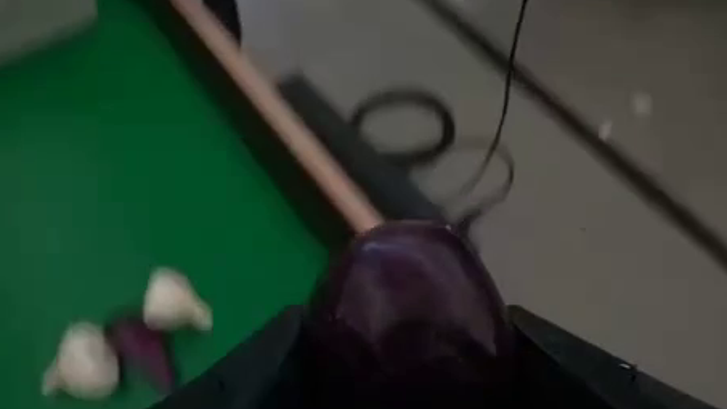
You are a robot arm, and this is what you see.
**How much greater is the camera distance to the point at (307, 26) than to the point at (172, 212)? Round it.**
Approx. 133cm.

**Any idea how far the point at (381, 95) is from the point at (172, 212)? Round it.**
Approx. 124cm.

**Is the point at (434, 305) more distant from the camera than 4cm? Yes or no?**
Yes.

**distance from camera to the point at (443, 337)? Round it.**
Approx. 8cm.

**Roughly how far is the point at (443, 337) from the point at (244, 242) in the actual scene? Round it.**
Approx. 27cm.

**I'd like the distance from the camera to the point at (161, 141). Round it.**
Approx. 38cm.

